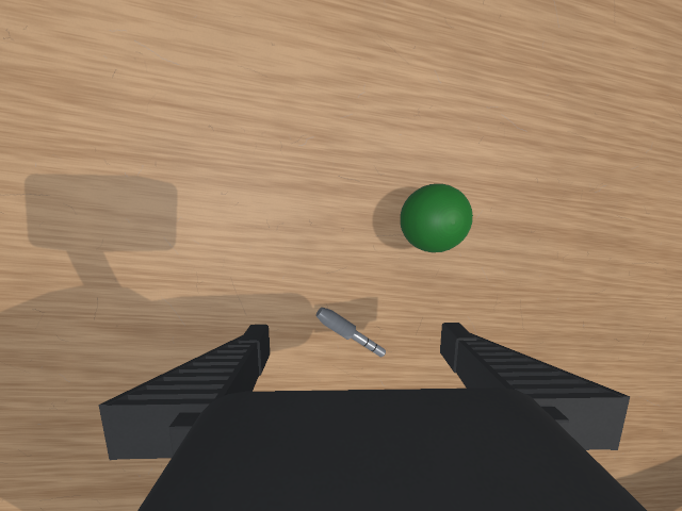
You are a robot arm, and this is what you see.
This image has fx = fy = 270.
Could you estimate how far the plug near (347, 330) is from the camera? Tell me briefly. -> The camera is 175 millimetres from the plug near (347, 330).
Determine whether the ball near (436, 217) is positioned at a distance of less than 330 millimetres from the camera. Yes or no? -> Yes.
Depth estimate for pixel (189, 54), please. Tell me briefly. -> 138 millimetres.
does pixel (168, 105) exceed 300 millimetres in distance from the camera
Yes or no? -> No.
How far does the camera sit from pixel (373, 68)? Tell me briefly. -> Estimated at 151 millimetres.
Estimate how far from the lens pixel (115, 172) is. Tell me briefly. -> The depth is 145 millimetres.
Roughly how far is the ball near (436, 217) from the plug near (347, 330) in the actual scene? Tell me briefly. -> 90 millimetres
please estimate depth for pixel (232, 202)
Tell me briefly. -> Depth: 157 millimetres.
